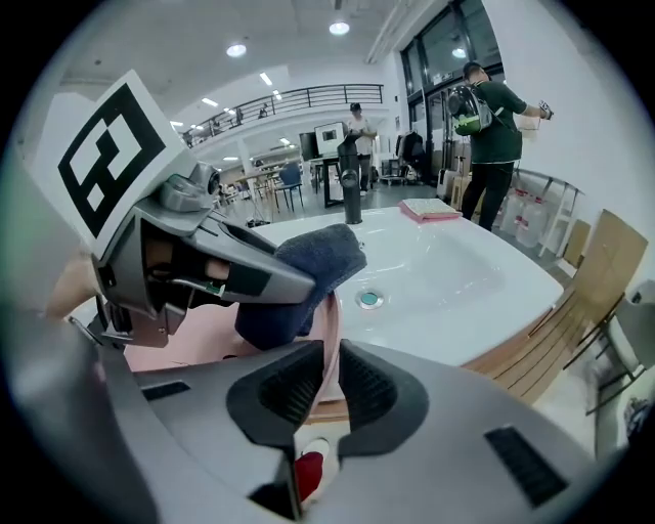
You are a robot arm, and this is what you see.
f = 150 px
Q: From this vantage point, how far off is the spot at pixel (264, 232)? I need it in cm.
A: 39.1 centimeters.
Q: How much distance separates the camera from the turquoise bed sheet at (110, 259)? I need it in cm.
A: No turquoise bed sheet in this image.
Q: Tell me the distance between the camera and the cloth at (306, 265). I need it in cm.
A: 12.8 centimeters.
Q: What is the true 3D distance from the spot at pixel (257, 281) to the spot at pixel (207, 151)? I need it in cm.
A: 612.2 centimeters.
